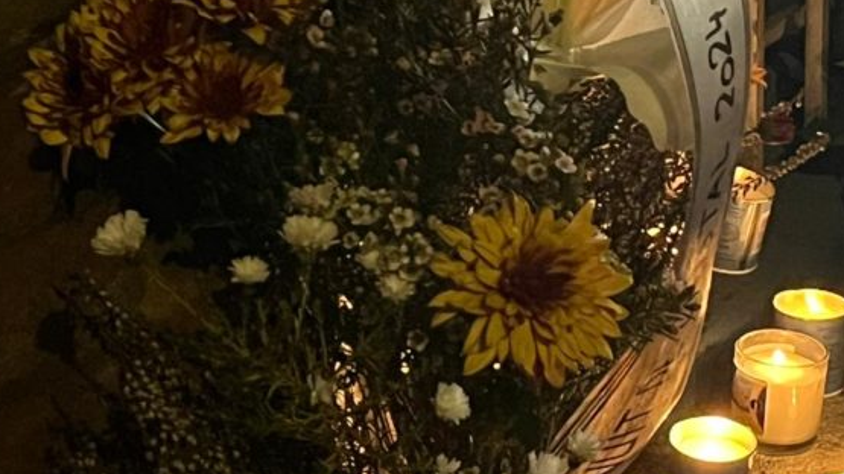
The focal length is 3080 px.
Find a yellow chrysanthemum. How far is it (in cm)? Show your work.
Pixel: (531, 290)
Edges: (438, 233), (619, 330)
Size in the image = √((619 − 438)² + (330 − 233)²) = 205 px
True size ≈ 9.5 cm
Depth = focal length × true size ÷ size in the image = 3080 × 9.5 ÷ 205 = 142.7 cm
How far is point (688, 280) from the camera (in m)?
1.540
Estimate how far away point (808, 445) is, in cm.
193.9
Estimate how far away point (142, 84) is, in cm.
141.1
